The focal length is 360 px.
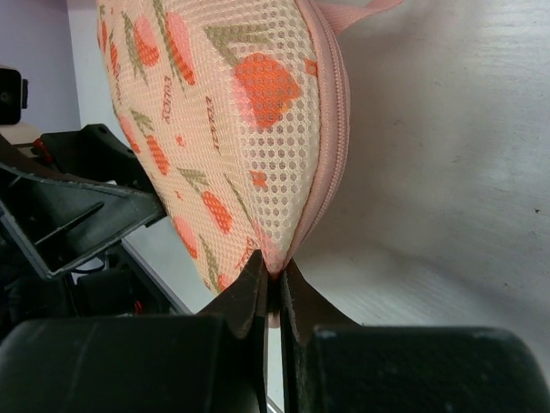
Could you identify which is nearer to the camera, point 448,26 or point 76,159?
point 448,26

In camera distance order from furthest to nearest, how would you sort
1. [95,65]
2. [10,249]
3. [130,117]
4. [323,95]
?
[95,65] → [10,249] → [130,117] → [323,95]

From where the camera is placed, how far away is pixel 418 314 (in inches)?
6.41

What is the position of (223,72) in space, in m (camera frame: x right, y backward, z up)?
(-0.017, -0.117, 0.044)

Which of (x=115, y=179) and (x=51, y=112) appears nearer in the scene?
(x=115, y=179)

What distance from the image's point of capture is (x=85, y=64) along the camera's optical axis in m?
0.54

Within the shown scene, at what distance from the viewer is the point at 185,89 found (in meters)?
0.14

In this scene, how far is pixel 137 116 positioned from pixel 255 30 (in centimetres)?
10.3

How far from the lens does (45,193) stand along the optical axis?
220 millimetres

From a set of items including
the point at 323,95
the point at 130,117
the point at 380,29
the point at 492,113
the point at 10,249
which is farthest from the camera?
the point at 10,249

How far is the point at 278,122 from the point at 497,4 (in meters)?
0.09

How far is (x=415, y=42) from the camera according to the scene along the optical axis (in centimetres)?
14.5

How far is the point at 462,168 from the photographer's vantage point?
13.8cm

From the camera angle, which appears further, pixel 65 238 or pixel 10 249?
pixel 10 249

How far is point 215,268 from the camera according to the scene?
0.17 metres

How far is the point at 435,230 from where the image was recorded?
15.0 centimetres

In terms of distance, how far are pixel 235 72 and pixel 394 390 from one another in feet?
0.34

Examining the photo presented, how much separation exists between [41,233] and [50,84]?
481 mm

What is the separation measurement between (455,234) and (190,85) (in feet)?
0.40

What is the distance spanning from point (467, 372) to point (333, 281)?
17.5 centimetres

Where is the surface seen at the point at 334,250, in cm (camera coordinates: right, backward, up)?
(3.3, -19.8, -2.4)

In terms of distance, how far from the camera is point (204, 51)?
0.12 m

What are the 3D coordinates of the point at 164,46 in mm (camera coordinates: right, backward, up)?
(-47, -150, 67)
